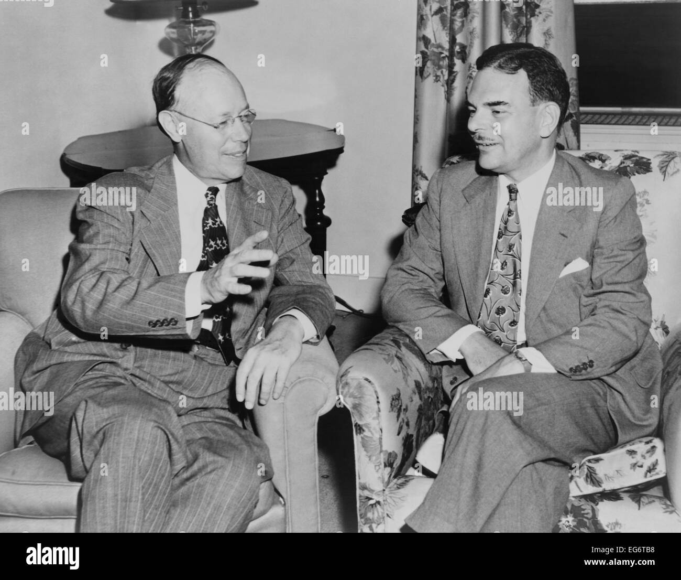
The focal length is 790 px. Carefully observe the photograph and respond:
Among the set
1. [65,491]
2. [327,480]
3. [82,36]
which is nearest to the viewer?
[65,491]

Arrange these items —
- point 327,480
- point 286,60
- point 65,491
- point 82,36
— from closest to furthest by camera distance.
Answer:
point 65,491
point 327,480
point 82,36
point 286,60

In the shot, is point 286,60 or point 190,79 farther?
point 286,60

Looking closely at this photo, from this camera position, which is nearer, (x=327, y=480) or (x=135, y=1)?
(x=327, y=480)

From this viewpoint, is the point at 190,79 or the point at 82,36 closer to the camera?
the point at 190,79

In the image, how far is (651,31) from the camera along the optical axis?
9.67 feet

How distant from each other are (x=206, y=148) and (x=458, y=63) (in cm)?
139

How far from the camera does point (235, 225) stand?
71.2 inches

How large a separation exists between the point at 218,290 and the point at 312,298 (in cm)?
30

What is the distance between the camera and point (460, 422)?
1511 millimetres

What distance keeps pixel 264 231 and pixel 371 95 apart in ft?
6.22

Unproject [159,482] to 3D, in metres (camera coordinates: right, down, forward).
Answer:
(-0.33, 0.35, 1.42)

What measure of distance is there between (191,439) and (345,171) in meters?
2.04

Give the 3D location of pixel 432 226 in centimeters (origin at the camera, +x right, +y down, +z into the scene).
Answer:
(23, -15, 192)

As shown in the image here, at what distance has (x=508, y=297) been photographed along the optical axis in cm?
180

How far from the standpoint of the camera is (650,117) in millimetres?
2928

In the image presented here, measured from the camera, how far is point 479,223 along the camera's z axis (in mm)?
1845

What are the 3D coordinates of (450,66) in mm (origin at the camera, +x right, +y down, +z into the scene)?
(397, -807, 2842)

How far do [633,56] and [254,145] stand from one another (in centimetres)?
149

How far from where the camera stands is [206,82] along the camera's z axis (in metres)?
1.72

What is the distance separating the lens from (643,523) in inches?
58.6

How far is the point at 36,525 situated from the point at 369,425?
2.22 ft

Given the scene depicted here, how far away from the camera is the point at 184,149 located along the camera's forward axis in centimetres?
178
